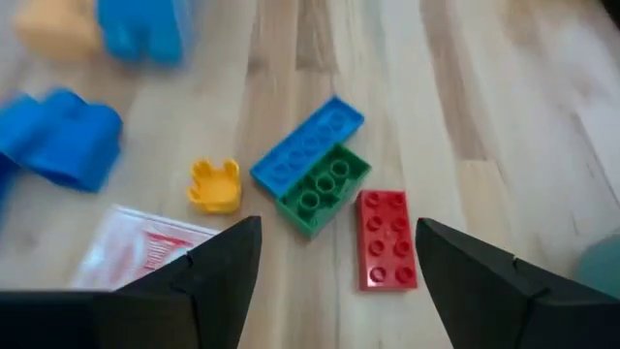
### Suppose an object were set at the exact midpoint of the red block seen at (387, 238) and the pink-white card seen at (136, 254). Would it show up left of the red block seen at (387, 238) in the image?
yes

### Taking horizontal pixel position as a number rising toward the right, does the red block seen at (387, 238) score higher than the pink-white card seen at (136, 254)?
yes

